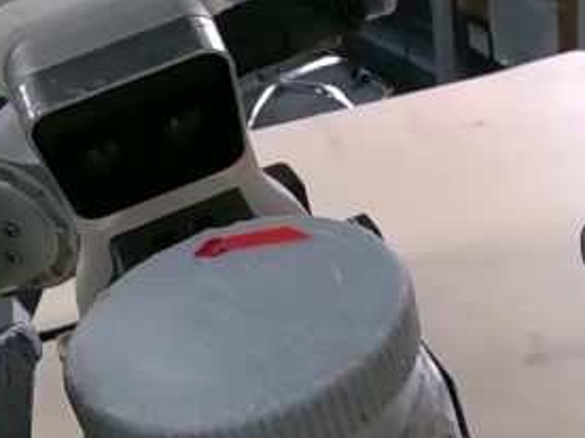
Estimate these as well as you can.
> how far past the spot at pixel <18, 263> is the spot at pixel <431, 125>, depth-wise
Depth difference is 30.0cm.
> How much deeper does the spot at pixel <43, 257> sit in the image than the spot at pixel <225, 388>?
The spot at pixel <43, 257> is 20.5cm farther back.
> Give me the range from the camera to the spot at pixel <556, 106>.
Roughly 59.2cm.
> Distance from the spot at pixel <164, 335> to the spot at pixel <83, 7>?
It comes to 9.0cm.
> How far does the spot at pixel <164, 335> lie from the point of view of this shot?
9.6cm from the camera.
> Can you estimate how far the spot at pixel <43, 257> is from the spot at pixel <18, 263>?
Estimated: 1.1cm.
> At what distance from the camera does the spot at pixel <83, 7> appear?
It's 16.3cm away.
